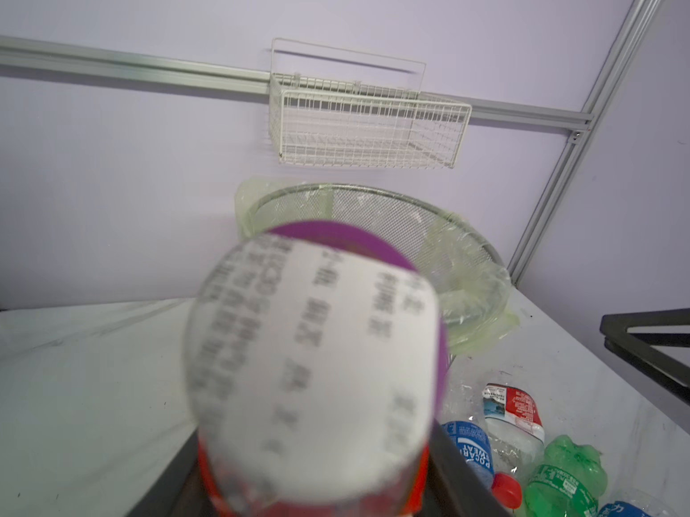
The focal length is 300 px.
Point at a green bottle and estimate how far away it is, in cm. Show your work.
Location: (566, 484)
Edge pixels: (531, 476), (606, 476)
Apparent span = 606 - 531 = 75 px
True span ≈ 9.2 cm
Depth = focal length × true span / apparent span = 300 × 9.2 / 75 = 36.8 cm
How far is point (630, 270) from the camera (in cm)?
61.5
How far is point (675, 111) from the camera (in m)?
0.54
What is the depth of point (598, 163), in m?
0.66
